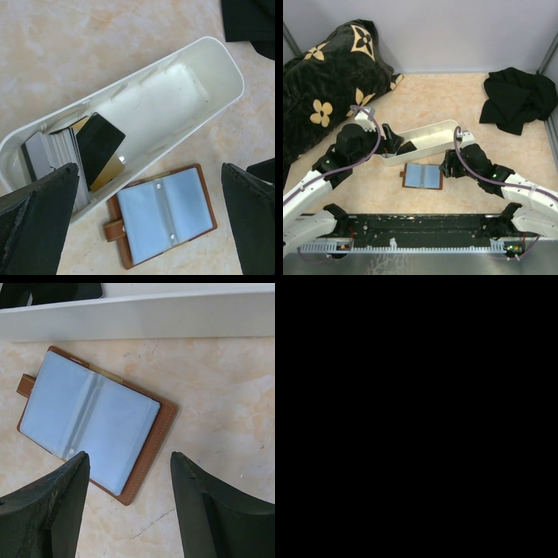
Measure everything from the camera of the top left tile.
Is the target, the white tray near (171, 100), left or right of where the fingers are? I'm going with right.
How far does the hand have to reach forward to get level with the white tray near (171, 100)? 22.4 cm in the pointing direction.
